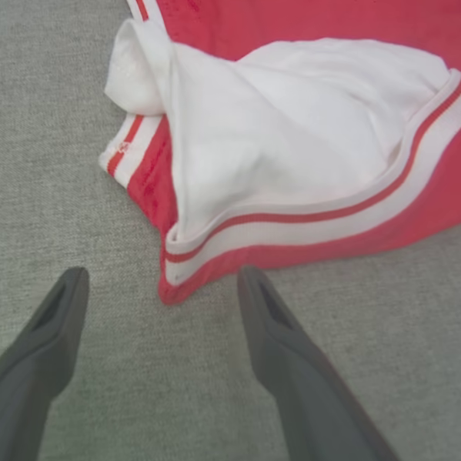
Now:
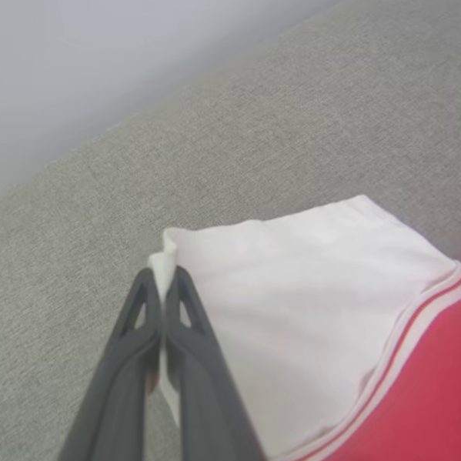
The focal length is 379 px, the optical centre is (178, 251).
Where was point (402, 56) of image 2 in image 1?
out of view
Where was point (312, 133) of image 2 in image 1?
out of view
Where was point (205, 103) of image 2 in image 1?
out of view
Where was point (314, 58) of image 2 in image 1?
out of view
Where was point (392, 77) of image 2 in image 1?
out of view
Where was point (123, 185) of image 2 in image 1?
out of view
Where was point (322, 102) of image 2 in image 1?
out of view
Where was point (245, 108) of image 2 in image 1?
out of view
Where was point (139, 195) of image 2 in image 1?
out of view
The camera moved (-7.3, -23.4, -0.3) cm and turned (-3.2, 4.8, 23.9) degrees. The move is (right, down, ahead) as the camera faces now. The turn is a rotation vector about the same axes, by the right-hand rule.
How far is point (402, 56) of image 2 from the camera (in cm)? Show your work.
Same point in image 1: out of view, so can't triangulate
Depth ≈ 29.2 cm
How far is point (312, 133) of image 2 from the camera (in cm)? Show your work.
Same point in image 1: out of view, so can't triangulate
Depth ≈ 26.9 cm
